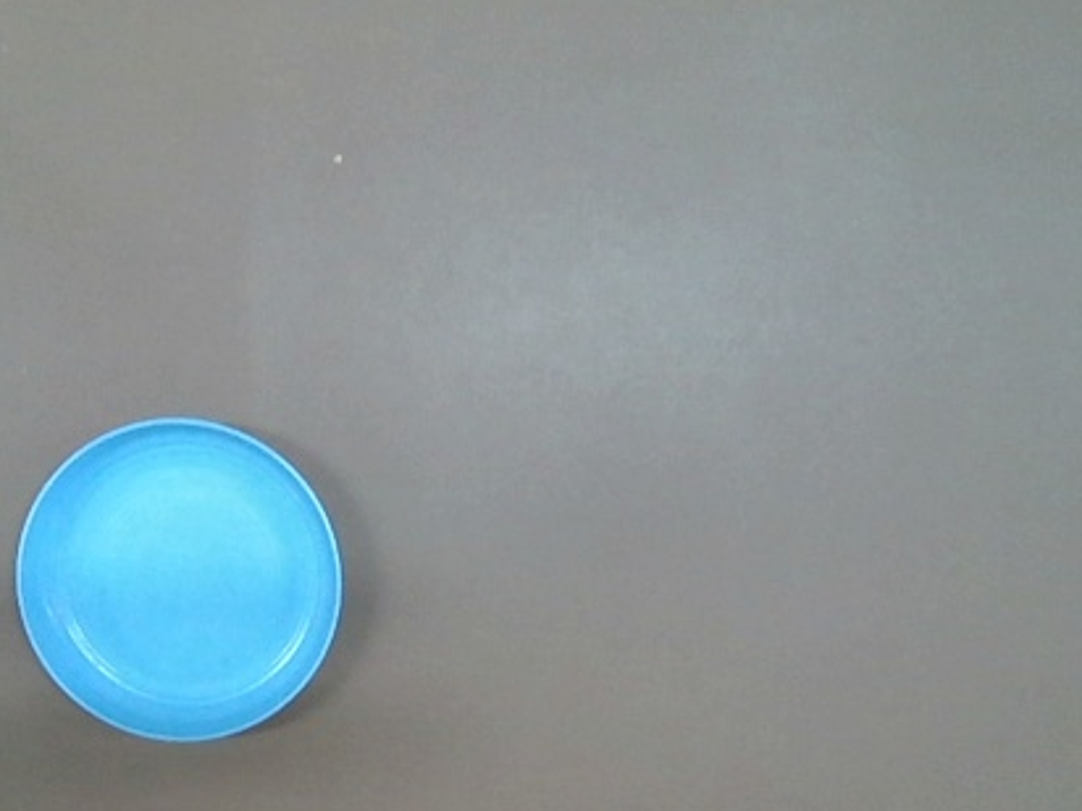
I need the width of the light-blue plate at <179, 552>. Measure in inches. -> About 7.8in
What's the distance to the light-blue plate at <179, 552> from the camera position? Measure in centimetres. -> About 62.5cm
